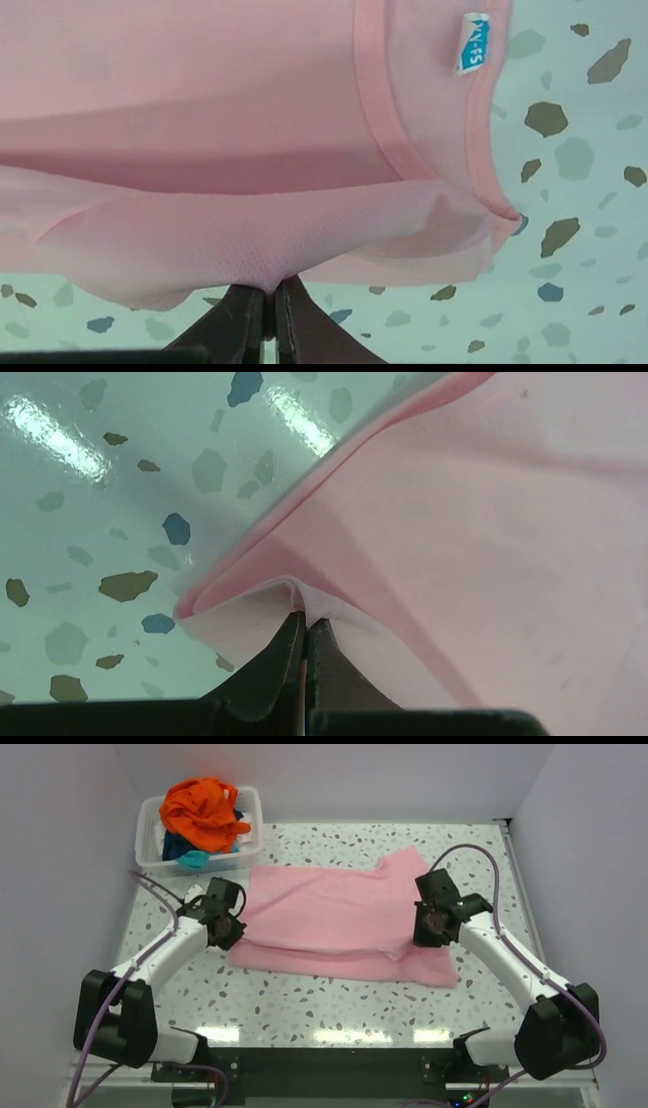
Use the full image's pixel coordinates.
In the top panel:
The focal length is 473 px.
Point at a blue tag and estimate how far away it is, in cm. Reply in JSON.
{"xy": [472, 42], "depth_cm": 21.3}
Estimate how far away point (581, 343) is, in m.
0.279
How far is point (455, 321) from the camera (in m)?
0.278
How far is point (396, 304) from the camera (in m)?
0.275
